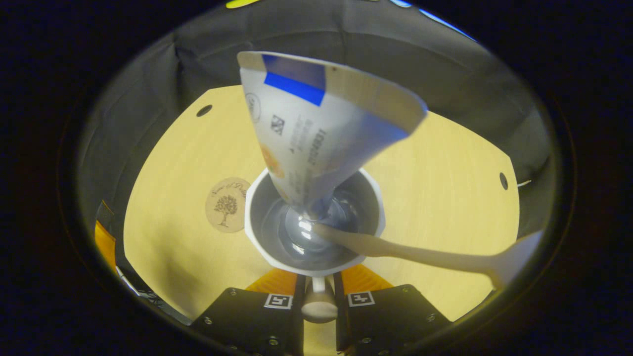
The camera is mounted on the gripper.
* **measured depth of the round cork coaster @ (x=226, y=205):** 9.5 in
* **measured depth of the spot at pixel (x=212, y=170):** 10.9 in
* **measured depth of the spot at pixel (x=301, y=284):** 3.4 in
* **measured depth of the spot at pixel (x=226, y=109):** 14.6 in
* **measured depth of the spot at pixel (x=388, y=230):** 8.2 in
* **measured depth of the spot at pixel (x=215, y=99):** 16.6 in
